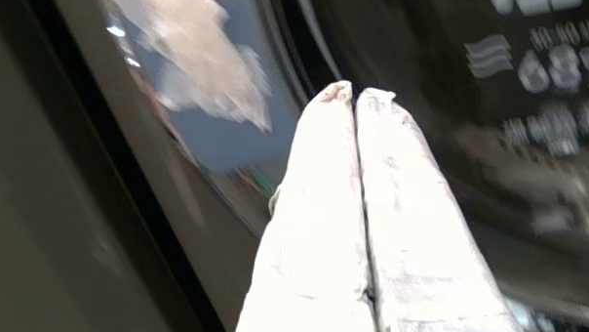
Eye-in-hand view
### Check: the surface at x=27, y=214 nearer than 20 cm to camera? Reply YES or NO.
NO

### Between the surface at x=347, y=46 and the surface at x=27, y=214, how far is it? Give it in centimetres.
roughly 28.2 cm

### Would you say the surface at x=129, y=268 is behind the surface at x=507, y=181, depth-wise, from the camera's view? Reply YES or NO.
YES

